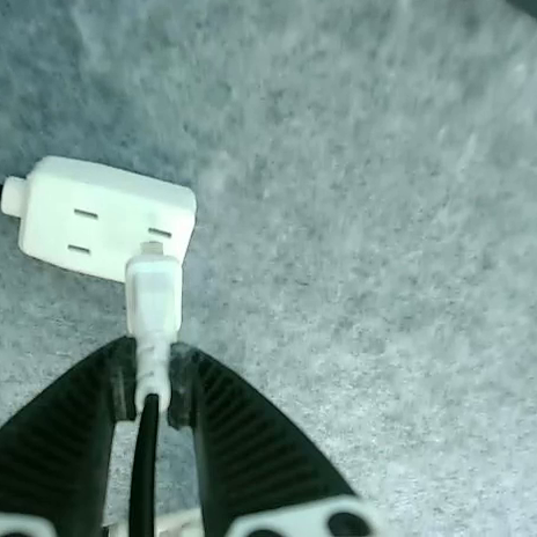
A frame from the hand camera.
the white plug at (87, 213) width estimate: 0.033 metres
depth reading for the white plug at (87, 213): 0.148 metres
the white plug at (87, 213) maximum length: 0.057 metres
